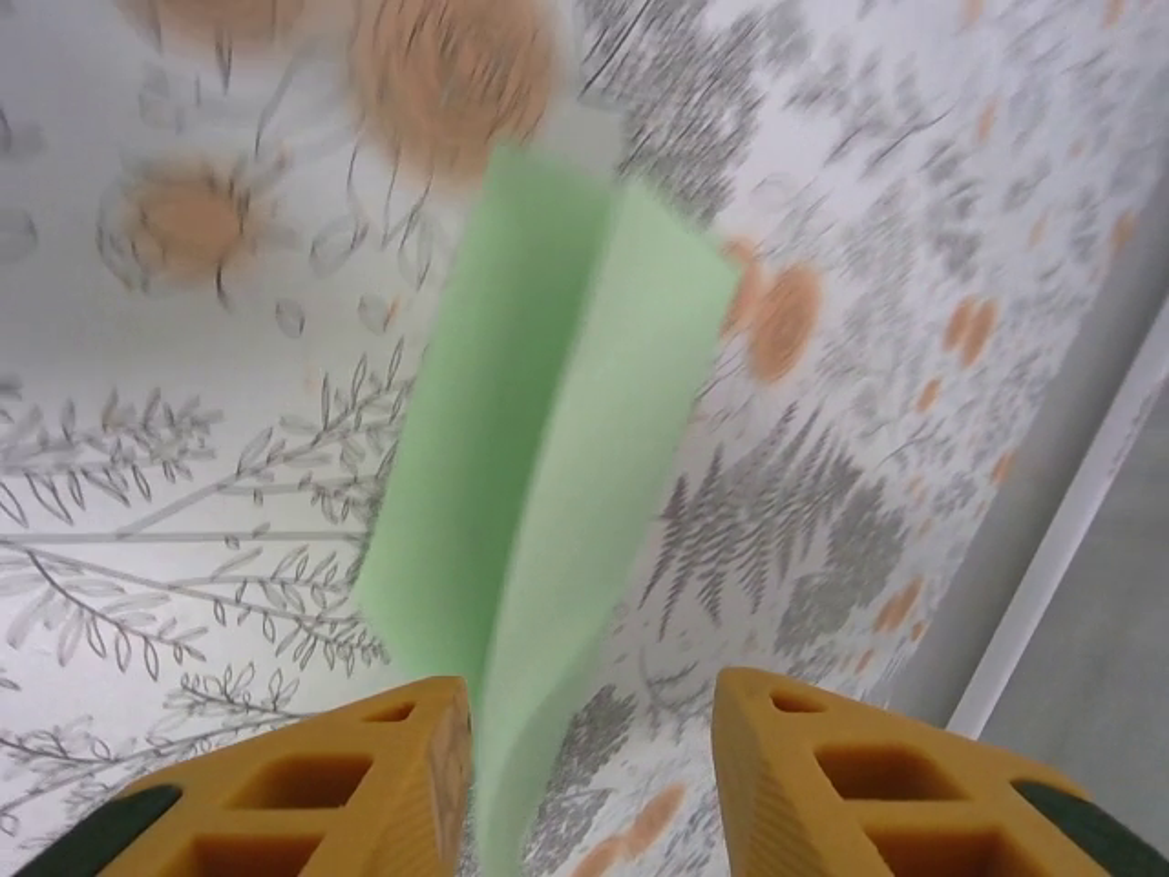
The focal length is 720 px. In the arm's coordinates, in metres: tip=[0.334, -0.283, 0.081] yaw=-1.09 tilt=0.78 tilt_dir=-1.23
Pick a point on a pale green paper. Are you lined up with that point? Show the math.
Pale green paper: pixel (567, 364)
Going straight down, the gripper lands at: (326, 486)
Error right in the image ≈ 0.061 m
Error up in the image ≈ 0.005 m
Image right, in the arm's axes = (cos(yaw), sin(yaw)) = (cos(-1.09), sin(-1.09)) = (0.462, -0.887)
Image up, in the arm's axes = (-sin(yaw), cos(yaw)) = (0.887, 0.462)
Move = error right * image right + error up * image up = 0.061 * (0.462, -0.887) + 0.005 * (0.887, 0.462) = (0.033, -0.052) m
Goal = tip + move = (0.334, -0.283) + (0.033, -0.052) = (0.367, -0.335) m
Distance to move = sqrt(0.033^2 + (-0.052)^2) = 0.062 m
Lined up (within 0.02 m)? 0.062 >= 0.02, so no
